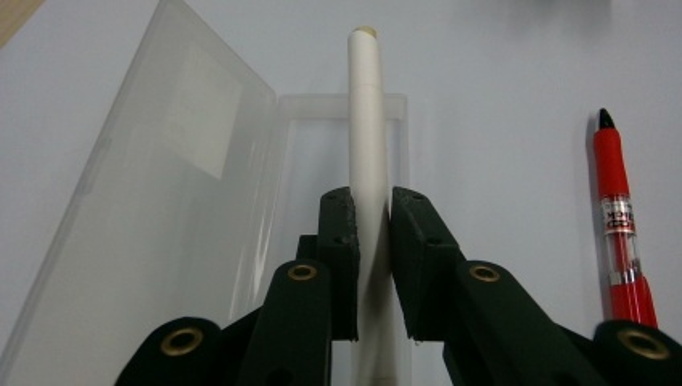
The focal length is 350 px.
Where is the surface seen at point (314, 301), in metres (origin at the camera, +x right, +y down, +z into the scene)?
(-0.005, 0.019, 0.062)

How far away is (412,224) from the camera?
8.0 cm

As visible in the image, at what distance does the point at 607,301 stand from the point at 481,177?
3.05 inches

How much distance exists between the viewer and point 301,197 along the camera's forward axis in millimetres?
189

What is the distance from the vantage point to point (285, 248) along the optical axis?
0.178 m

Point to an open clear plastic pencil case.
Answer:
(161, 209)

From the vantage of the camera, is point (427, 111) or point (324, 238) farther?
point (427, 111)

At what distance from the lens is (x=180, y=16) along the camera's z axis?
14.8 cm

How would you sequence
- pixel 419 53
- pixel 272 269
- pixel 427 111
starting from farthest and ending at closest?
pixel 419 53, pixel 427 111, pixel 272 269

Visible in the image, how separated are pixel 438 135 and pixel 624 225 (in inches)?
3.80

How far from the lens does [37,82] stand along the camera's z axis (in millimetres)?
253

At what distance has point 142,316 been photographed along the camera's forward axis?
0.416 ft

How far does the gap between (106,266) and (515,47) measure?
9.67 inches

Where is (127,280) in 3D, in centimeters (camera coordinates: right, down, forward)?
(-7.3, 3.0, 11.9)

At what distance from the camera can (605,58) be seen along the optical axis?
21.0 centimetres

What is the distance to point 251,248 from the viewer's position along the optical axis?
7.06 inches

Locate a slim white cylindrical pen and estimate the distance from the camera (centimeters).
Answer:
[369, 151], 9.9 centimeters

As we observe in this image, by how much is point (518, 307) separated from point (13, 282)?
0.241 meters

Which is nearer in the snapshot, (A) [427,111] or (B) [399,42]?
(A) [427,111]
